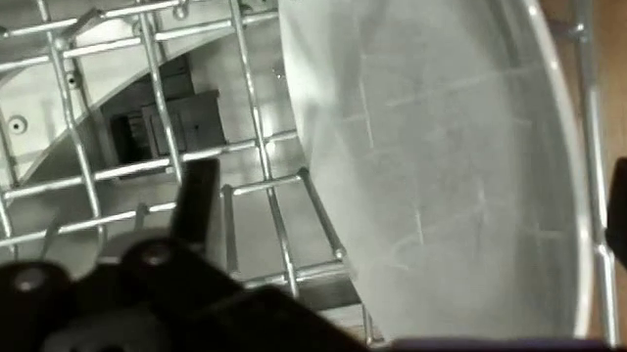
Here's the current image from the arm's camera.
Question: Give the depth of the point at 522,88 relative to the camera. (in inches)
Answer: Approx. 6.5 inches

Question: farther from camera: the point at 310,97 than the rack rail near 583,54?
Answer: Yes

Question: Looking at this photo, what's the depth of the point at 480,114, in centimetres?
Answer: Approx. 19.5 centimetres

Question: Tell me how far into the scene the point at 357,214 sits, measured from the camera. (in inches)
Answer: Approx. 12.1 inches

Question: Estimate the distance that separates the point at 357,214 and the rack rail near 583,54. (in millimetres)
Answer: Approx. 147 millimetres

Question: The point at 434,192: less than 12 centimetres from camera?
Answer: No

